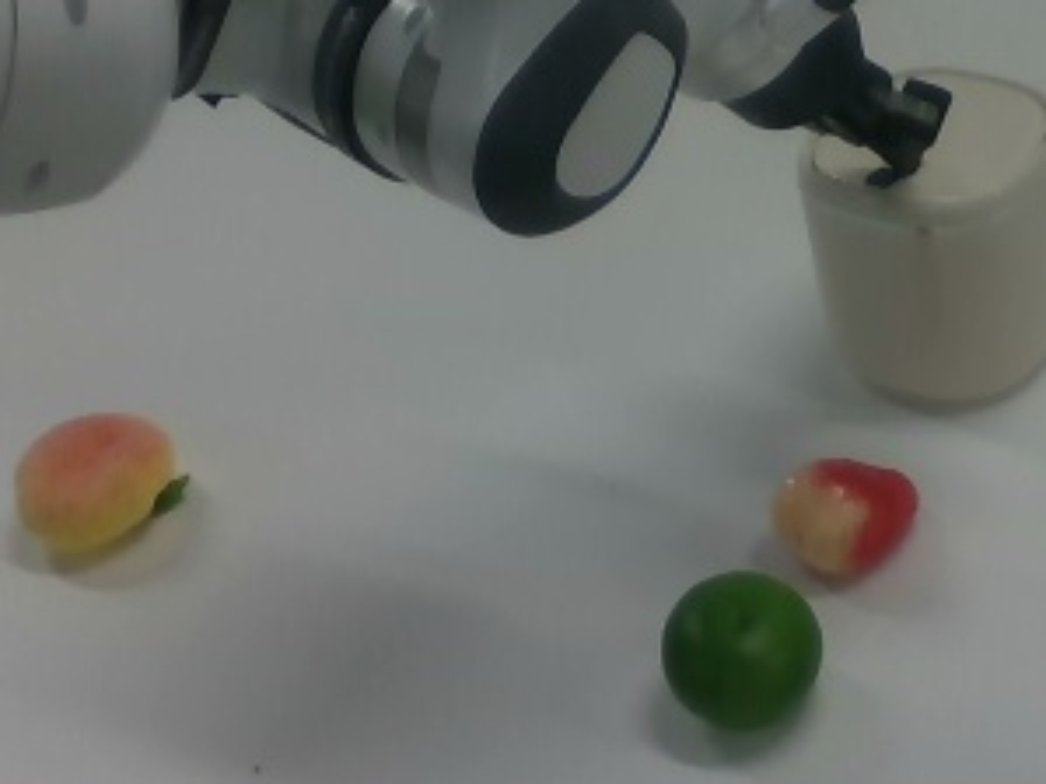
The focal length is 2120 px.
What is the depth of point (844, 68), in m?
0.961
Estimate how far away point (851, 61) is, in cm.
96.5
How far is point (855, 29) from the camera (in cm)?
96.8
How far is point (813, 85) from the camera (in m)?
0.952
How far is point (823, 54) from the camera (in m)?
0.946
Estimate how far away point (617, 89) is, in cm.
82.2
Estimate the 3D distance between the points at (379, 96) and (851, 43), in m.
0.231
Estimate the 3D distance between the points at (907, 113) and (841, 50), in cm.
5.2
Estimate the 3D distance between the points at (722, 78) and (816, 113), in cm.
7.1
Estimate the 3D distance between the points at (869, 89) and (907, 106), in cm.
2.0
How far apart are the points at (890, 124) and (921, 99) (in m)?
0.052
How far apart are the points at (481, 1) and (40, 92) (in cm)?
21.1
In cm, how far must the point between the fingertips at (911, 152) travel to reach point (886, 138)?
5.0
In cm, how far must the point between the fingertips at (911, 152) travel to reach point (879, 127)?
5.1
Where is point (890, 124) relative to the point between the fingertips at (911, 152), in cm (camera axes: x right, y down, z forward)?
-1.4, -1.2, -5.1
